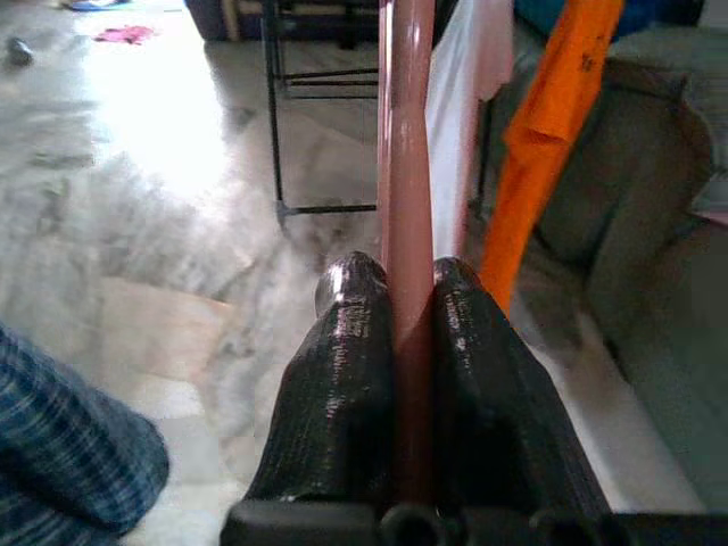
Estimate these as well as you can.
For this image, is the spot at 447,134 less than 80 cm away from the camera? True or false?
Answer:
true
For this image, is the spot at 200,387 less than 200 cm away from the camera? True or false?
Answer:
true
For this image, is the spot at 48,216 less than 50 cm away from the camera? True or false?
Answer:
false
For this image, is the spot at 629,441 less than 50 cm away from the camera? True or false?
Answer:
false
